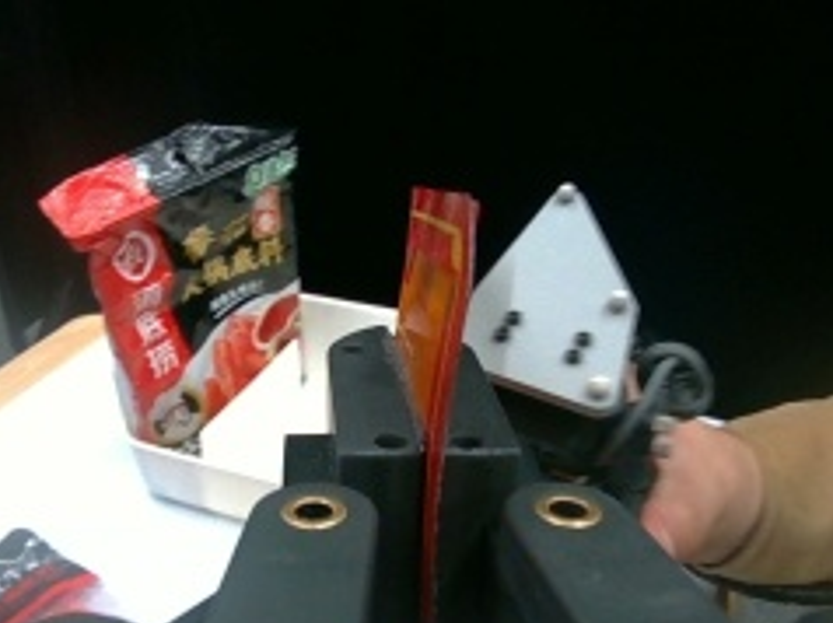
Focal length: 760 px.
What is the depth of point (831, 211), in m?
0.784
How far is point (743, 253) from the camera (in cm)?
84.5
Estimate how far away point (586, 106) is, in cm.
86.5
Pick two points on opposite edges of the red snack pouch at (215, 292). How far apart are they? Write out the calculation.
True span ≈ 15.5 cm
Edge pixels: (154, 142), (250, 378)
Span in pixels = √((250 - 154)² + (378 - 142)²) = 255 px
